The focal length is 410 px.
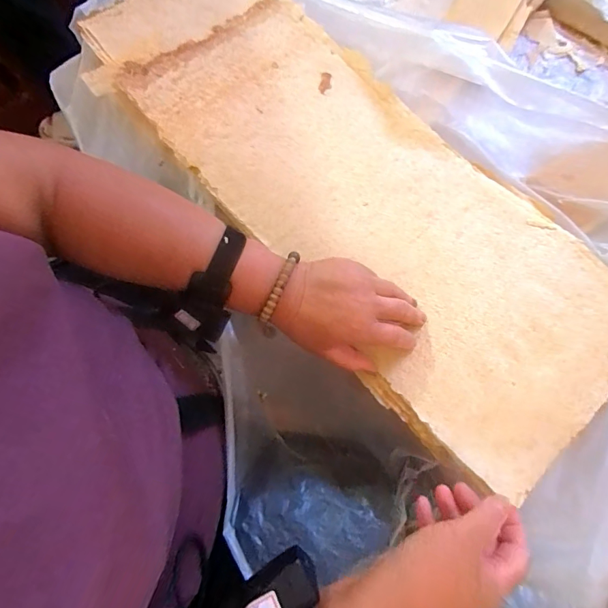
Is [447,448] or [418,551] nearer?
[418,551]

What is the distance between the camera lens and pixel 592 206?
0.527 meters

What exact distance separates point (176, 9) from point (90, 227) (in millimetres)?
453

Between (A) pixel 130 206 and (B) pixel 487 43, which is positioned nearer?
(A) pixel 130 206

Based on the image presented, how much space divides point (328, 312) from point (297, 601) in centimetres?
20.9

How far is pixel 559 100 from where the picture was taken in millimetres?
471

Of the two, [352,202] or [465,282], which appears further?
[352,202]

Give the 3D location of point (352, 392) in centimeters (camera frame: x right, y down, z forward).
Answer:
(6.2, 10.9, 50.9)

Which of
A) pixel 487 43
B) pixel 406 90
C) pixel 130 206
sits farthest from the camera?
pixel 406 90

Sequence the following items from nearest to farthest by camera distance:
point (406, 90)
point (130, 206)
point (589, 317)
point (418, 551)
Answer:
point (418, 551)
point (130, 206)
point (589, 317)
point (406, 90)

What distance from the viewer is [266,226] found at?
49.6 centimetres

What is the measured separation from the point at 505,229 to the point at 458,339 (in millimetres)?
150

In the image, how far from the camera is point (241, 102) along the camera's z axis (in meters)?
0.550

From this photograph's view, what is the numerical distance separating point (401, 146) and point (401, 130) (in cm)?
2.8

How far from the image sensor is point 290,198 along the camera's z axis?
1.642 ft

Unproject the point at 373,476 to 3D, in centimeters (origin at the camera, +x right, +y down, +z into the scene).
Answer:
(8.0, 19.3, 46.2)

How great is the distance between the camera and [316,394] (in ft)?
1.698

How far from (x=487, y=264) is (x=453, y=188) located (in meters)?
0.111

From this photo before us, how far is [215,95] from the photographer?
554mm

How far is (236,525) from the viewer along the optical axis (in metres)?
0.426

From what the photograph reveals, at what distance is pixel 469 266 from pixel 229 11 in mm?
522

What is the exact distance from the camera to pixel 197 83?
0.556 meters

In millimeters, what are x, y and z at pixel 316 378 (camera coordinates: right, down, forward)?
(18, 94, 522)
